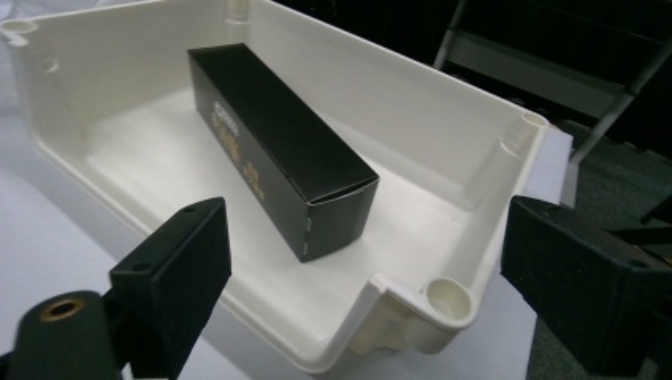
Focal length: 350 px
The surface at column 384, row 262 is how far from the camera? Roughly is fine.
23 cm
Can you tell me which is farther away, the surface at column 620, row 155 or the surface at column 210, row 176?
the surface at column 620, row 155
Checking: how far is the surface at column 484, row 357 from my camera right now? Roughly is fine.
19 cm
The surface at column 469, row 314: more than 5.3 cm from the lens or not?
yes
